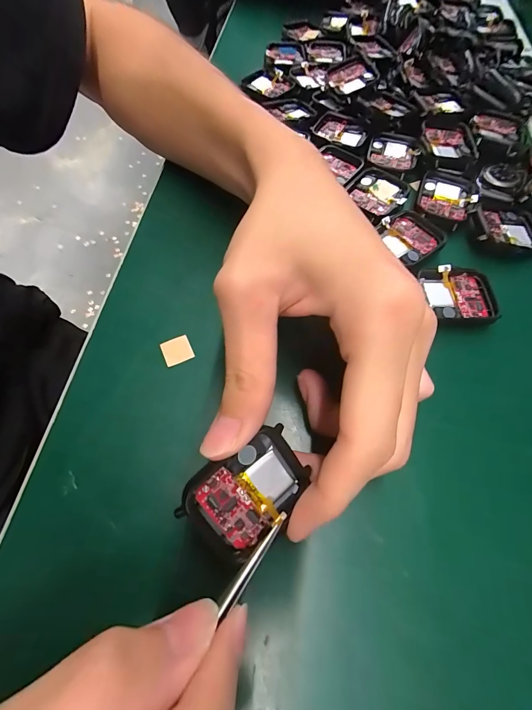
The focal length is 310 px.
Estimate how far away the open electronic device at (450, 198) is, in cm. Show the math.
Endpoints: (418, 187), (477, 203)
Real span ≈ 4.2 cm
Span in the image = √((477 - 418)² + (203 - 187)²) = 61 px
Distance = focal length · real span / span in the image = 310 · 4.2 / 61 = 21.3 cm
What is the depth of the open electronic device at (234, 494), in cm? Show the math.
Endpoints: (189, 518), (282, 425)
Real span ≈ 5.2 cm
Span in the image = √((282 - 189)² + (518 - 425)²) = 132 px
Distance = focal length · real span / span in the image = 310 · 5.2 / 132 = 12.2 cm
